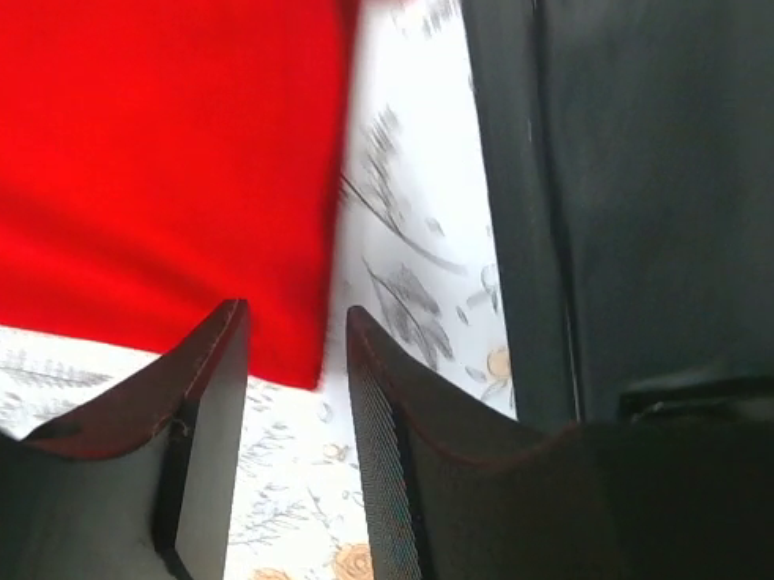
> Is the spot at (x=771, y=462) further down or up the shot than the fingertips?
down
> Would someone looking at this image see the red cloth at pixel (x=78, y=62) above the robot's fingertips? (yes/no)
yes
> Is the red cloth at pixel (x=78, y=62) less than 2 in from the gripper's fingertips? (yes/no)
no
